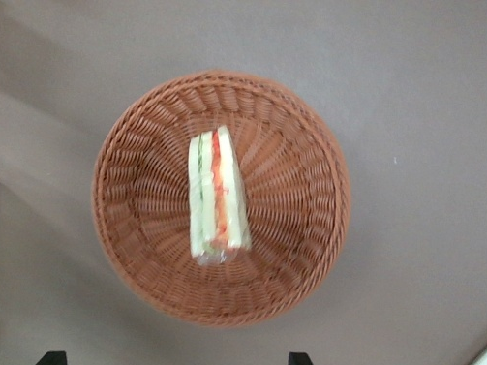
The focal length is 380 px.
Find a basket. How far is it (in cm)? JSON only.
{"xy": [303, 262], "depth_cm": 44.8}
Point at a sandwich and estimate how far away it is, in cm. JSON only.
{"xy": [216, 197], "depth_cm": 37.7}
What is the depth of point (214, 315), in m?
0.468
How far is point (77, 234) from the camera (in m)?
0.515
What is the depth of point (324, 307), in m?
0.499
